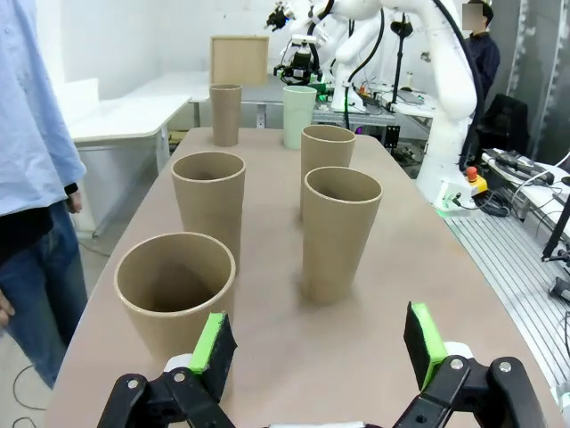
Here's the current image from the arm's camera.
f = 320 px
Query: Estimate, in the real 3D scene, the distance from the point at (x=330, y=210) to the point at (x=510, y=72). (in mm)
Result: It comes to 3870 millimeters.
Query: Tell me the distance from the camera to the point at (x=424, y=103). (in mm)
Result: Close to 2252 millimeters.
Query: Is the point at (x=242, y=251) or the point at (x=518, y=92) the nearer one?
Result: The point at (x=242, y=251), by the look of it.
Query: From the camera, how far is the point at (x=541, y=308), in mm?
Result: 570 millimeters or so.
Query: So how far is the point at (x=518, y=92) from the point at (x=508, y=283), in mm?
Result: Looks like 3243 millimeters.
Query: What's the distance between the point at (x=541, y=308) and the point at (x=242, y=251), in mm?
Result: approx 695 millimeters
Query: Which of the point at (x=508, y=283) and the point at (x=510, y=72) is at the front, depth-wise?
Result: The point at (x=508, y=283), by the look of it.
